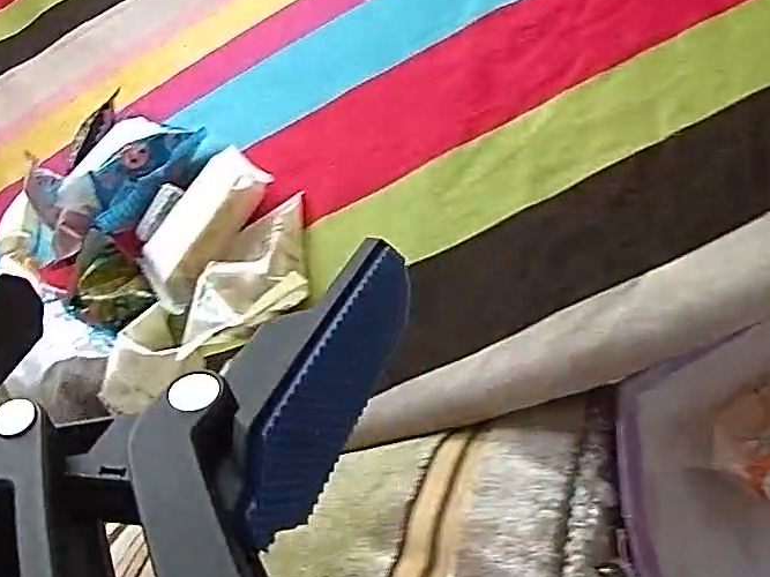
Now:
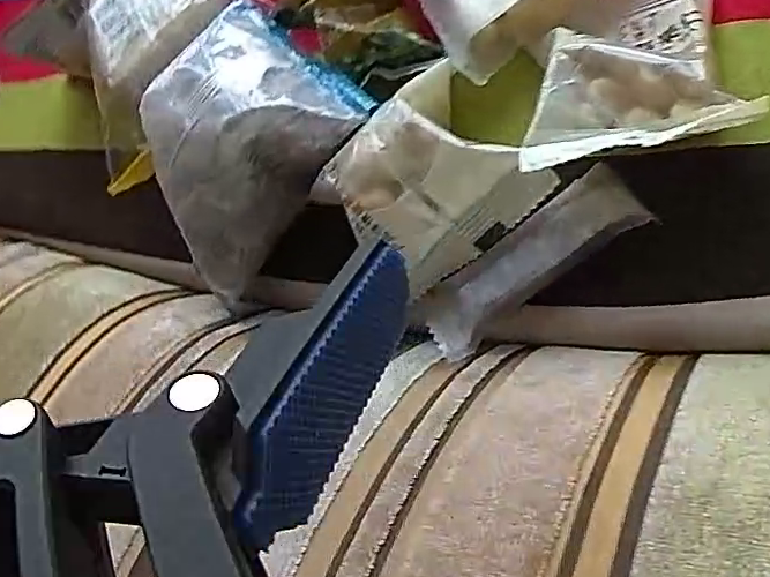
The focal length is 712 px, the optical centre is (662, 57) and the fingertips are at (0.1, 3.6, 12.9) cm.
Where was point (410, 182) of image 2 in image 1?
[133, 384]
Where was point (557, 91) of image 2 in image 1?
[201, 305]
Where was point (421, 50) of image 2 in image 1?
[146, 300]
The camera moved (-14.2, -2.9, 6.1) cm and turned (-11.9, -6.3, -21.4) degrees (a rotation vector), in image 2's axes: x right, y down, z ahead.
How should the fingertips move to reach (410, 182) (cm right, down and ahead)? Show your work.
In image 1: (133, 384)
Lens distortion: too large to triangulate
Depth by eye ≈ 17.4 cm
Right of the camera ≈ -6.5 cm
Down from the camera ≈ 3.2 cm
Offset = (right, down, depth) - fingertips = (-6.5, 3.2, 17.4) - (0.1, 3.6, 12.9) = (-6.6, -0.4, 4.5) cm
Between the fingers? no
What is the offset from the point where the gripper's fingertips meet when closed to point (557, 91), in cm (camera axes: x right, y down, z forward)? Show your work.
In image 1: (201, 305)
Lens distortion: too large to triangulate
Depth by eye ≈ 19.1 cm
Right of the camera = (x - centre x) · depth / focal length = (557 - 662) · 19.1 / 712 = -2.8 cm
Down from the camera = (y - centre y) · depth / focal length = (91 - 57) · 19.1 / 712 = 0.9 cm
Offset = (right, down, depth) - fingertips = (-2.8, 0.9, 19.1) - (0.1, 3.6, 12.9) = (-2.9, -2.7, 6.2) cm
Between the fingers? no
